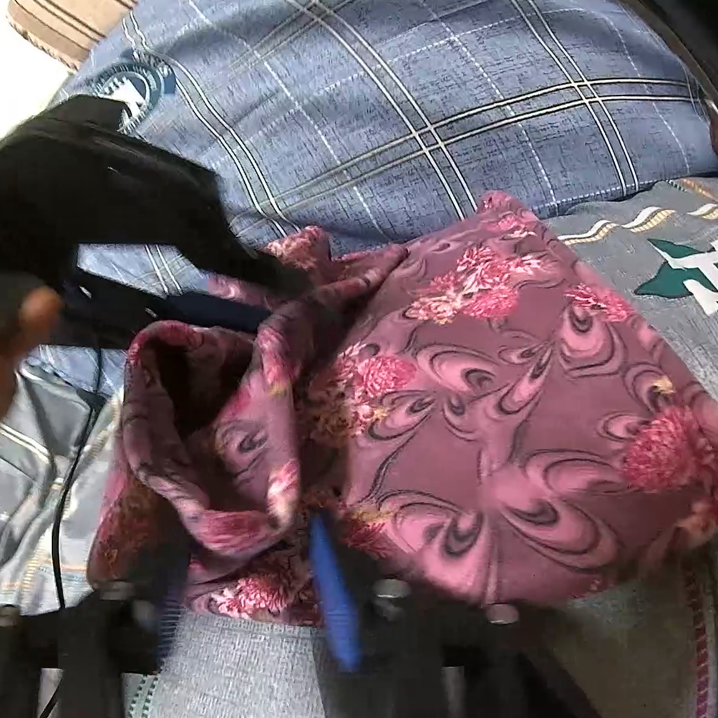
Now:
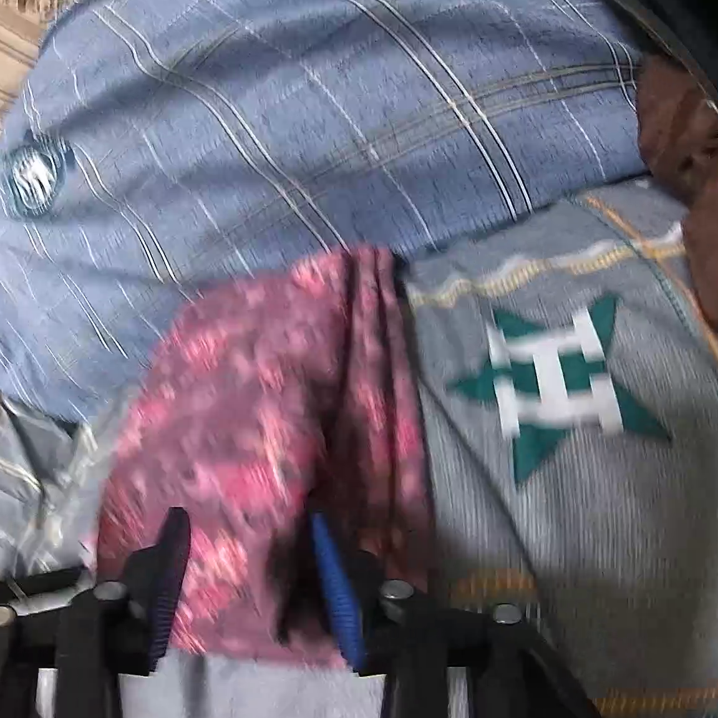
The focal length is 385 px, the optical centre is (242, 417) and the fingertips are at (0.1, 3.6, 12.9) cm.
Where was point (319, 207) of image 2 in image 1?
[451, 153]
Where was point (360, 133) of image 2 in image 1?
[497, 91]
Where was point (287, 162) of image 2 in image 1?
[427, 103]
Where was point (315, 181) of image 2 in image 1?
[451, 125]
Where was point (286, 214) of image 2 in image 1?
[415, 155]
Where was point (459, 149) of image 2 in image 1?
[581, 121]
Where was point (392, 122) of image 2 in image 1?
[526, 87]
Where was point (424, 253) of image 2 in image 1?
[547, 213]
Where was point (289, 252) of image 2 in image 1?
[413, 195]
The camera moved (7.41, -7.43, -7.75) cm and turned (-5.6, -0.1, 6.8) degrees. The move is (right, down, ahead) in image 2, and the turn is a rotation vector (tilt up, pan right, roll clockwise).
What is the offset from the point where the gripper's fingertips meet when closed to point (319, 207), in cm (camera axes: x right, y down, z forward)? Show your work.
Match in image 1: (451, 153)
Lens distortion: too large to triangulate
Depth by eye: about 25.9 cm
Right of the camera: about 5.9 cm
Down from the camera: about -16.1 cm
Offset = (right, down, depth) - fingertips = (5.9, -16.1, 25.9) - (0.1, 3.6, 12.9) = (5.8, -19.7, 13.0) cm
Between the fingers? no
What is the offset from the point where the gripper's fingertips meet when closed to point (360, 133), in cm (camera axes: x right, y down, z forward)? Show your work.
Match in image 1: (497, 91)
Lens distortion: too large to triangulate
Depth by eye: about 20.5 cm
Right of the camera: about 8.2 cm
Down from the camera: about -19.8 cm
Offset = (right, down, depth) - fingertips = (8.2, -19.8, 20.5) - (0.1, 3.6, 12.9) = (8.1, -23.4, 7.6) cm
Between the fingers? no
